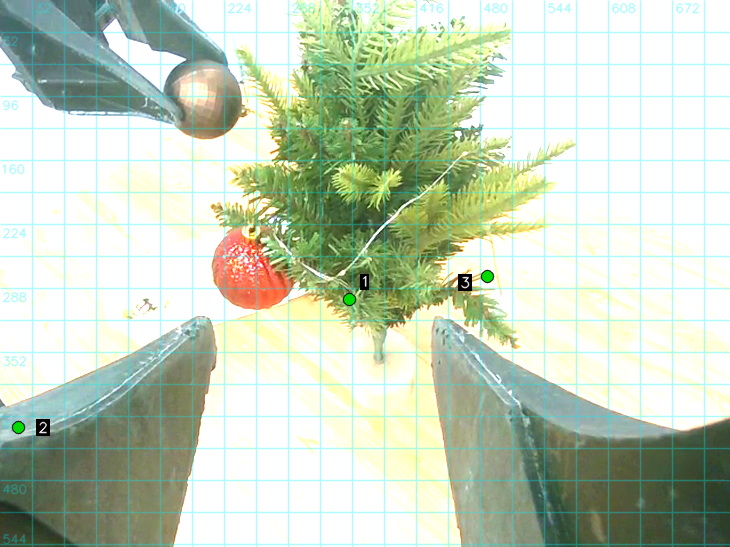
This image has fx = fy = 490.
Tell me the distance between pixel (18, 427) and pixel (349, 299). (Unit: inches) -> Approx. 8.8 inches.
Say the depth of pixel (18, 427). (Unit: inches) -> Approx. 2.5 inches.
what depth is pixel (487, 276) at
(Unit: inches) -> Approx. 24.6 inches.
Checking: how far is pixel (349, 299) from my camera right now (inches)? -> Approx. 11.2 inches.
